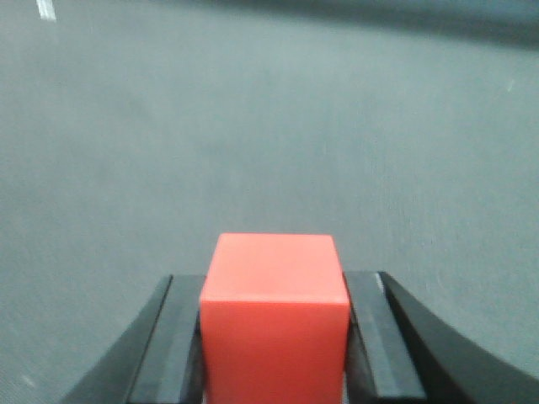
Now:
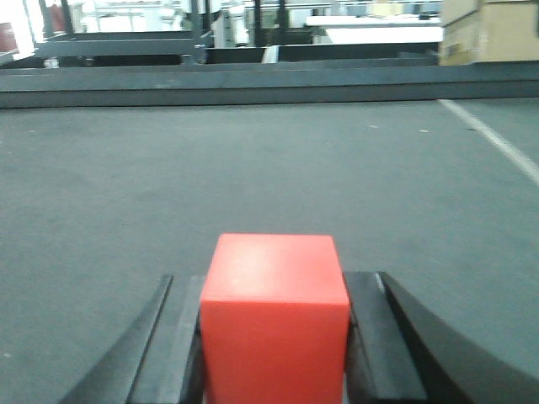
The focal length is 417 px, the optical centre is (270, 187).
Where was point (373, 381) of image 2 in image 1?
on the gripper
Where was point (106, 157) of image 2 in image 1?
[172, 80]
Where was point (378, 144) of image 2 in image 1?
[523, 113]
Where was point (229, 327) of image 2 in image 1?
moved
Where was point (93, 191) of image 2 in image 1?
[152, 130]
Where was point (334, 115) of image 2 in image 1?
[462, 57]
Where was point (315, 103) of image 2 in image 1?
[436, 33]
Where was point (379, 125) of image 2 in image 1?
[523, 82]
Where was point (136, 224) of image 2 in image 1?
[200, 191]
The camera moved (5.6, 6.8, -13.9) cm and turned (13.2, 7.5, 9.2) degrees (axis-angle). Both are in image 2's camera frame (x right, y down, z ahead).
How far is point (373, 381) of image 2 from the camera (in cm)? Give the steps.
Same point in image 1: it moves with the camera, so can't triangulate
Depth by eye: about 7.5 cm
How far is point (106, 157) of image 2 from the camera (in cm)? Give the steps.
Same point in image 1: (172, 80)
Lens distortion: small
Corrected for the turn = (172, 80) rotated by (-13.2, -7.5, -9.2) degrees = (107, 197)
Shift in y = 197 - 157 = 40 px
Pixels from centre = 197 - 187 = 10 px
Depth = (focal length * move down - pixels from centre * move ahead) / shift = (417 * 6.8 - 10 * (-13.9)) / 40 = (2835.6 - (-139)) / 40 = 2974.6 / 40 = 74.4 cm
